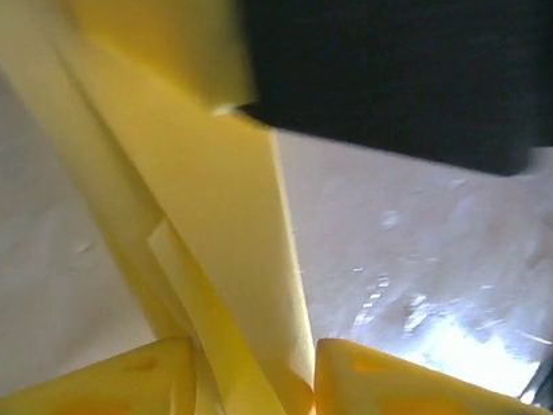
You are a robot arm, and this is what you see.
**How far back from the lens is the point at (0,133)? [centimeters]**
8 centimeters

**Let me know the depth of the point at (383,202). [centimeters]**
16 centimeters

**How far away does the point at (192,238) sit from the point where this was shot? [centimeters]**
11 centimeters

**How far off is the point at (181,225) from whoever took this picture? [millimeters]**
109 millimeters

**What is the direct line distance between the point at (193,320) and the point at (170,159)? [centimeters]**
3 centimeters

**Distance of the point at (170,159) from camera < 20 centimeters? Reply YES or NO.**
YES

